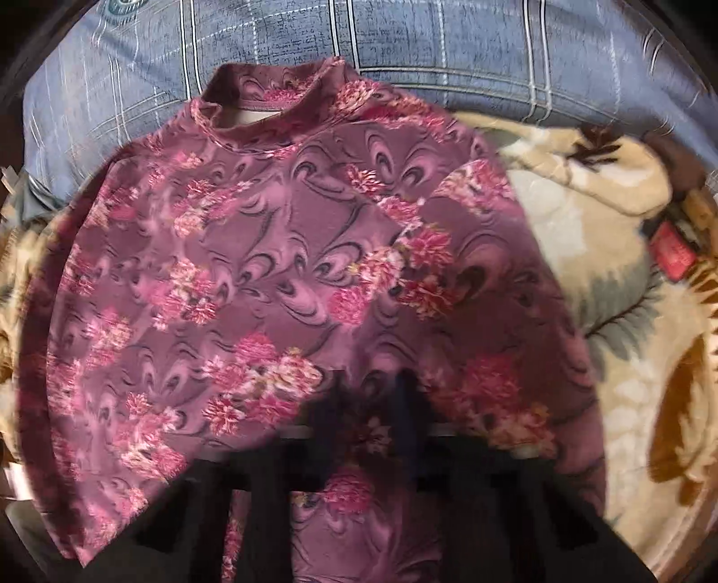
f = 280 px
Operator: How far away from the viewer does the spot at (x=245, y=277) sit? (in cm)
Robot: It's 12.7 cm away.
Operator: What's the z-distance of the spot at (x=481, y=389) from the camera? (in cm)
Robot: It's about 10.5 cm away.
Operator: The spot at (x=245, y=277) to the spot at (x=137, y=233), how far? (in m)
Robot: 0.120 m or so.
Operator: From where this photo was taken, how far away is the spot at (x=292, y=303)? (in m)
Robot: Roughly 0.124 m.
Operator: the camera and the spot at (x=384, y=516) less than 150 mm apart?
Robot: yes
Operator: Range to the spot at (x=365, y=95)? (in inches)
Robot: 5.9 in or so.
